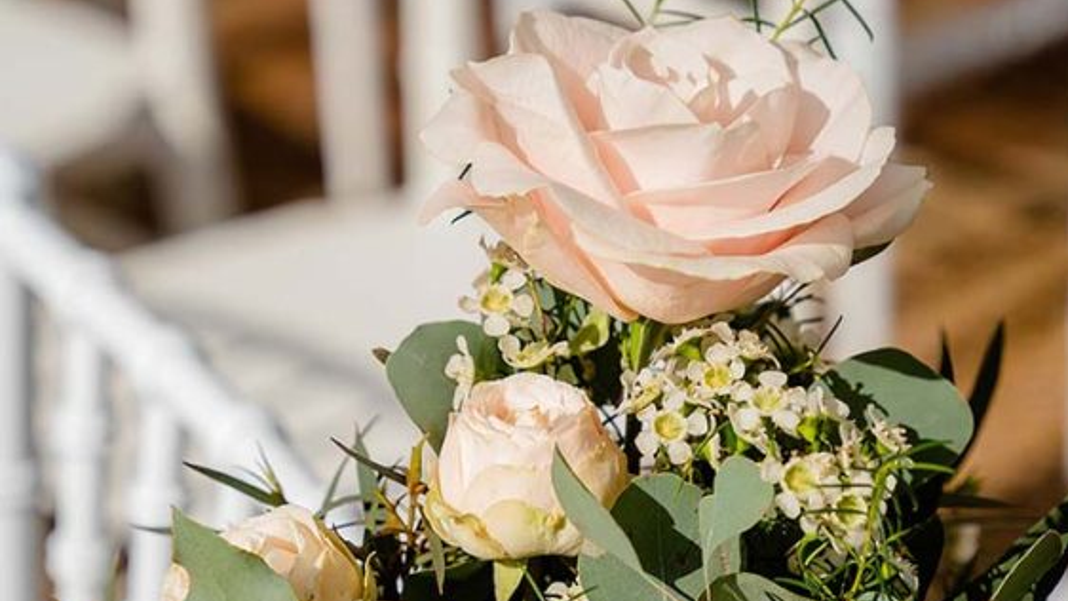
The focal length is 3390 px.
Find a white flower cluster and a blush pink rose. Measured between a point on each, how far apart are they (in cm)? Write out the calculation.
White flower cluster: pixel (766, 425), depth ≈ 69.9 cm
Blush pink rose: pixel (669, 162), depth ≈ 67.9 cm
Offset in the image plane ≈ 5.5 cm
Depth offset = 69.9 − 67.9 = 2.0 cm
Straight-line distance = √(offset in the image plane² + depth offset²) = √(5.5² + 2.0²) = 5.9 cm
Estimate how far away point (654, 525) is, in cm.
69.4
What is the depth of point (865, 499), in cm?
68.5
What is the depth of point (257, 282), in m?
1.56
